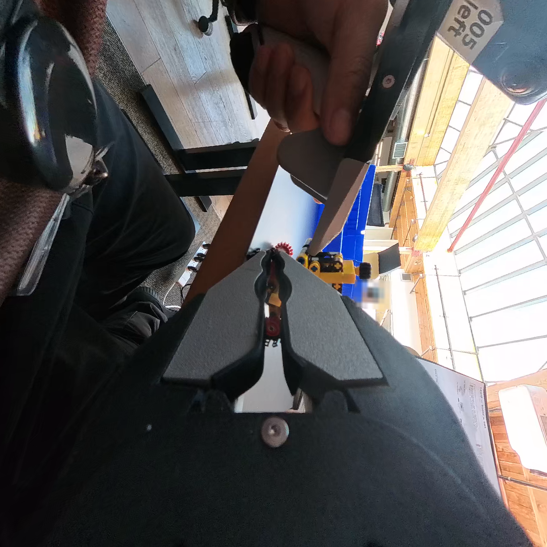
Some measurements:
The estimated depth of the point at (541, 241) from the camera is 4.396m.
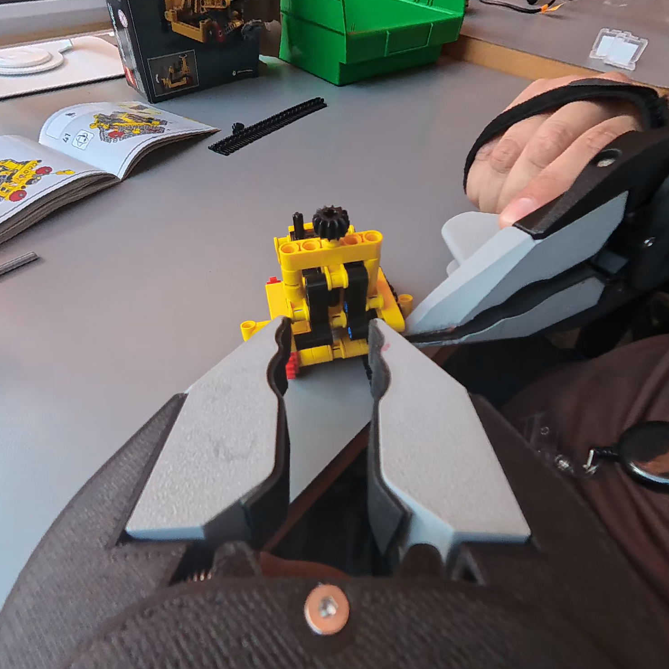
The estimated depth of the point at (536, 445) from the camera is 0.217m.
